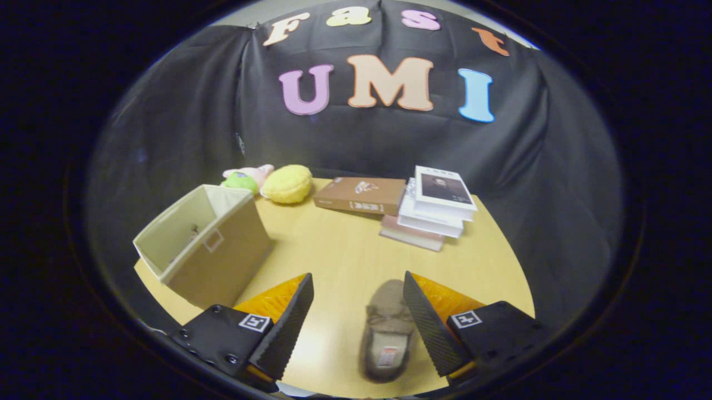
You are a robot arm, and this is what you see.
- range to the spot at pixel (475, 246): 41.6 cm
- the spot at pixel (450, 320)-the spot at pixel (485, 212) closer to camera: the spot at pixel (450, 320)
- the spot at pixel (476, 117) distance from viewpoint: 57.5 cm
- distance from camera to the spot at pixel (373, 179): 64.6 cm
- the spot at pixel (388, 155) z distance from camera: 81.3 cm
